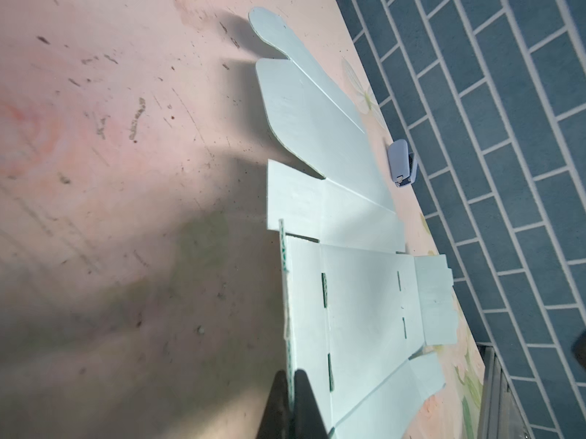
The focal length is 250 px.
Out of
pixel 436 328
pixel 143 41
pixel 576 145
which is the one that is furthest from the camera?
pixel 576 145

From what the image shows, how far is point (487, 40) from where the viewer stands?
390 mm

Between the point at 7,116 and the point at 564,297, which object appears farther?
the point at 564,297

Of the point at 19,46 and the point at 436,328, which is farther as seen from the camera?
the point at 436,328

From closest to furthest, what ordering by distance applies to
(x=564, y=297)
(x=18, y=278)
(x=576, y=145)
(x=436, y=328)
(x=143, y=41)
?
(x=18, y=278) → (x=143, y=41) → (x=436, y=328) → (x=576, y=145) → (x=564, y=297)

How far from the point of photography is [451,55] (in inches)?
16.51

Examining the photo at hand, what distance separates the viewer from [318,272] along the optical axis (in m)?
0.143

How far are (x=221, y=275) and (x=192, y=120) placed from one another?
95 mm

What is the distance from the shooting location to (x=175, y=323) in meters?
0.117

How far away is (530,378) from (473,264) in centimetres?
21.1

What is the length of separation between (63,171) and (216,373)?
113mm

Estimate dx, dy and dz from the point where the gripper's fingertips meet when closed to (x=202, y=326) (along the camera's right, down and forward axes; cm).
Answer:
(-4.5, -0.5, 3.5)

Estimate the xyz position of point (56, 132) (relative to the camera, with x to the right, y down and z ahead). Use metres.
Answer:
(-0.107, -0.037, 0.112)

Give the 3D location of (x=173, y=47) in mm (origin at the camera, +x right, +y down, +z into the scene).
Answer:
(-80, -107, 173)

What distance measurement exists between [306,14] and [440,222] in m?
0.390

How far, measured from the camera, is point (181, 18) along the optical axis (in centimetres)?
18.7

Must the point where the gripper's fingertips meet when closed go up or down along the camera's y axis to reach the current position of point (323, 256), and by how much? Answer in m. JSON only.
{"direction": "up", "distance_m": 0.036}

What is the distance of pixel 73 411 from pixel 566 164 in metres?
0.556

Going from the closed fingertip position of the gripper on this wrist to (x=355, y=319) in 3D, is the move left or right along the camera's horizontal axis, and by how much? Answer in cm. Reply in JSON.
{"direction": "right", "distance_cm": 4.4}

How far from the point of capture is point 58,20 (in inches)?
5.10

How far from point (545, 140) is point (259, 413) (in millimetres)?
491

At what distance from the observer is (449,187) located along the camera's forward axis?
456 mm

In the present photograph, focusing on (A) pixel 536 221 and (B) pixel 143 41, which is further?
(A) pixel 536 221

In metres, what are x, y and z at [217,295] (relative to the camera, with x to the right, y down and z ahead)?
(-0.043, 0.040, 0.136)

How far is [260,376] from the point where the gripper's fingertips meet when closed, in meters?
0.056

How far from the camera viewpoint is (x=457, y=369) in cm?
32.6

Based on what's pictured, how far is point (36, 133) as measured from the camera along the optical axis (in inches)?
4.22
